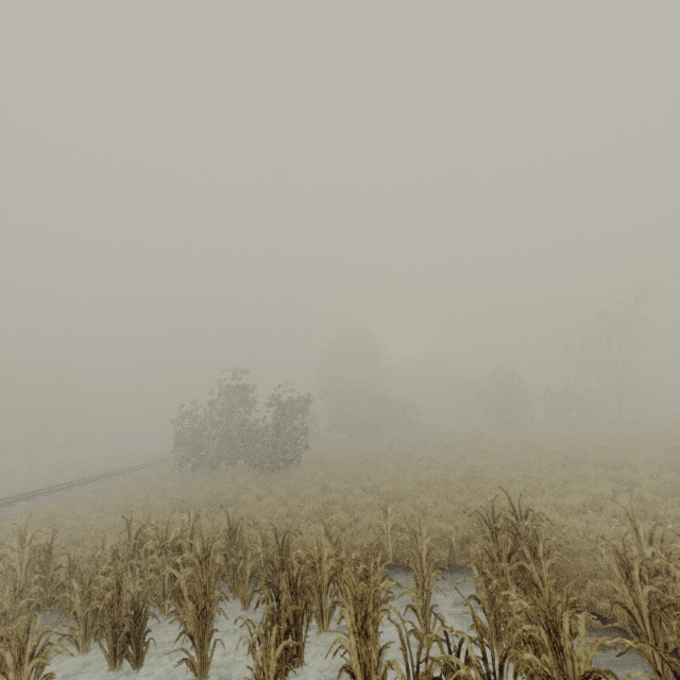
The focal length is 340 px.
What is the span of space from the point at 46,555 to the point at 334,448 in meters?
24.8

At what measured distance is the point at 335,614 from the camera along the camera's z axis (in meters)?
6.63

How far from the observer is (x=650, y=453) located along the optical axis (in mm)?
15164

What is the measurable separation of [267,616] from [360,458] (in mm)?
19706

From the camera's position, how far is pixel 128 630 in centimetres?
548

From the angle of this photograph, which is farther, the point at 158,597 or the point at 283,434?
the point at 283,434

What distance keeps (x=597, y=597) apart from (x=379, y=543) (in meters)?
4.67

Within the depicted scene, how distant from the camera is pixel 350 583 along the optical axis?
411cm

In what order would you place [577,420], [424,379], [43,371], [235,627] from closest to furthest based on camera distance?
[235,627] < [577,420] < [43,371] < [424,379]

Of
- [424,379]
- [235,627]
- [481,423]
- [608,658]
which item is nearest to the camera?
[608,658]

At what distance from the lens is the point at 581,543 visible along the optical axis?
292 inches

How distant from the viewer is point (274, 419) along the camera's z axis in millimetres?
20734

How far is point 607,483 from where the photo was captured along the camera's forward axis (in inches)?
437

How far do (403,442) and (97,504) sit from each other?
2161 centimetres

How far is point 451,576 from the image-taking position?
24.6 feet

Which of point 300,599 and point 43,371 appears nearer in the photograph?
point 300,599

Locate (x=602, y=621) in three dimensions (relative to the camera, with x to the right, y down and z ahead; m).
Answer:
(4.28, 4.57, 5.53)

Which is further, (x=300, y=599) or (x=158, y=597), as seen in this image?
(x=158, y=597)

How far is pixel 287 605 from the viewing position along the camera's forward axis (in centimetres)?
534
